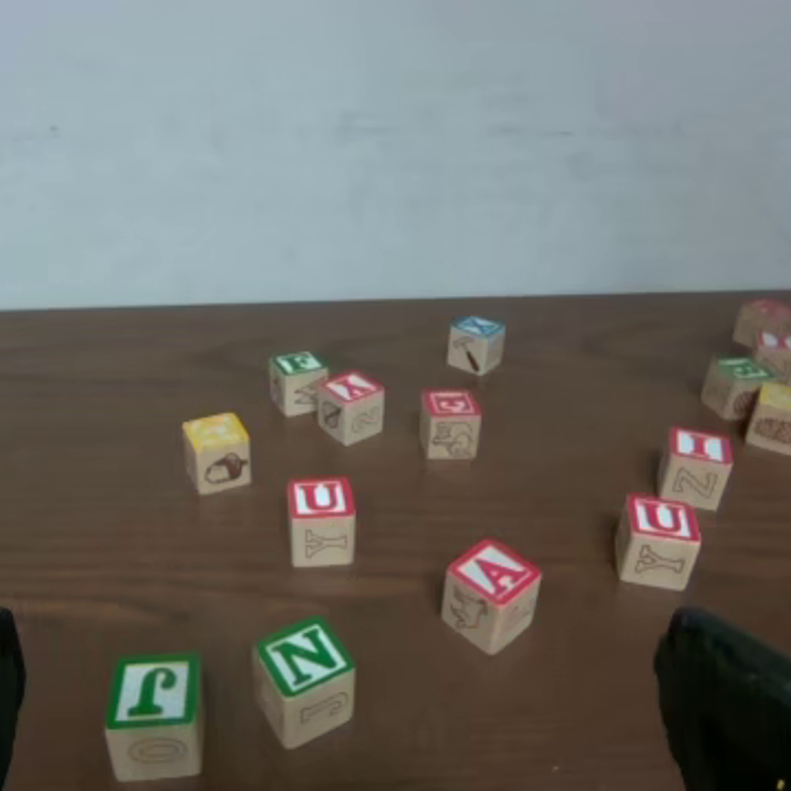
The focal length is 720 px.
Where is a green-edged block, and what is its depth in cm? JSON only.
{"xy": [161, 677], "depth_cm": 25.6}
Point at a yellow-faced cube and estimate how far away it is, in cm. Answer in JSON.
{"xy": [214, 436], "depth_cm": 39.1}
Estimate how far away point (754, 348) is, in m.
0.508
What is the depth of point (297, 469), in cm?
41.9
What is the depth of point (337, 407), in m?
0.432
